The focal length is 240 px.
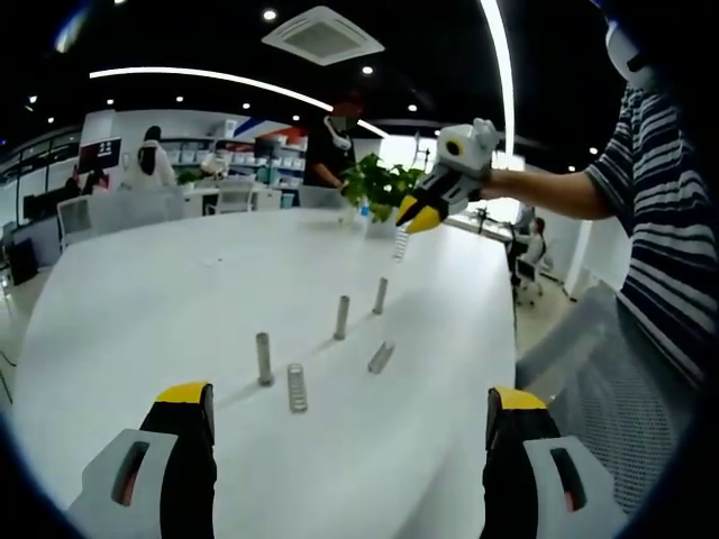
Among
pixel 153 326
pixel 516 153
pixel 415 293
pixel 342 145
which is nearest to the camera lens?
pixel 153 326

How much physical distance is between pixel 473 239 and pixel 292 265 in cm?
127.7

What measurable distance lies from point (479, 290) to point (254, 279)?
1.703 feet

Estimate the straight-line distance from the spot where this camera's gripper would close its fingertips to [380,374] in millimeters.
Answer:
144

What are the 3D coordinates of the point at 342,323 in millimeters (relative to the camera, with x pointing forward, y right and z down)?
(292, -16, 56)

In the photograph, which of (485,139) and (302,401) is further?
(485,139)

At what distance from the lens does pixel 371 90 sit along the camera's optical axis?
340.8 centimetres

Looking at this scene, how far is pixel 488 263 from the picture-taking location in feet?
2.754

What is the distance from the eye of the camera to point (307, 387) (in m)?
0.215

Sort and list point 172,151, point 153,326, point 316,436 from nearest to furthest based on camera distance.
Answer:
point 316,436 < point 153,326 < point 172,151

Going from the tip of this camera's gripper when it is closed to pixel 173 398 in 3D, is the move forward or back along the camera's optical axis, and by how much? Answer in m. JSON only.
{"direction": "back", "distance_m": 0.050}

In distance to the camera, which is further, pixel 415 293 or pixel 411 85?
pixel 411 85

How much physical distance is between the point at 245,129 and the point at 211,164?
143.6 cm

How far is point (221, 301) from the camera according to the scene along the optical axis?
32.8 centimetres

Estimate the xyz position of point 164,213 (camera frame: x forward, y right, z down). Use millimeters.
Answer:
(812, -885, -300)

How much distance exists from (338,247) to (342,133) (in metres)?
1.014

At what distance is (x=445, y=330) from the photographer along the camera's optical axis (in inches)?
13.77

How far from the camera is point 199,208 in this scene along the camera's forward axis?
219.8 centimetres

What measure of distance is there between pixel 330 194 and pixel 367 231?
2.126ft

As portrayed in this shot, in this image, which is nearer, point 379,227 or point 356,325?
point 356,325

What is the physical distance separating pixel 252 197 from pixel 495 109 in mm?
4271

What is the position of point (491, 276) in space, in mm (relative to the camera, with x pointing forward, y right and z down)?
(682, 442, -6)

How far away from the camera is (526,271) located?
8.387 ft

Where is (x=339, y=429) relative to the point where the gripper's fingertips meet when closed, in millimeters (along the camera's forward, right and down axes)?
(60, -17, 72)

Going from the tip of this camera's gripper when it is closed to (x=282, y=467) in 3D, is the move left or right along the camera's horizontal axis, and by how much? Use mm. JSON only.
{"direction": "left", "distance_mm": 58}

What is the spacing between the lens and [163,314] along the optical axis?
0.259 meters

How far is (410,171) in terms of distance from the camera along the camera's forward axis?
0.842 m
